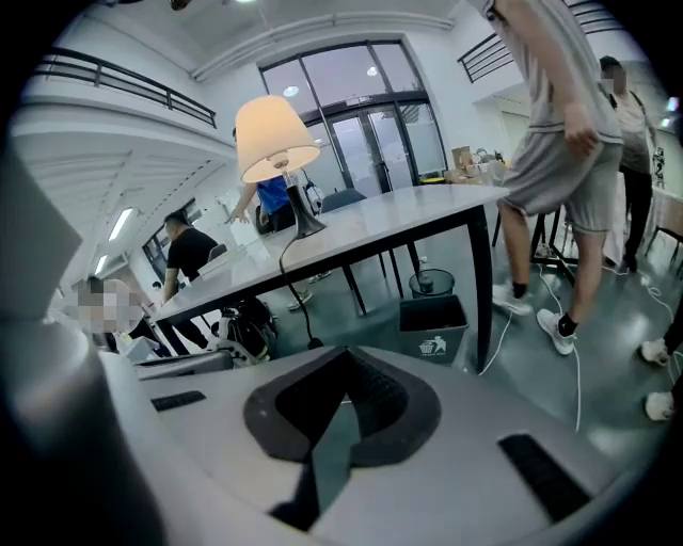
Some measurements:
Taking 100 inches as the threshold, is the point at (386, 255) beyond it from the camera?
No.
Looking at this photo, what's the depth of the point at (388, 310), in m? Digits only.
1.087
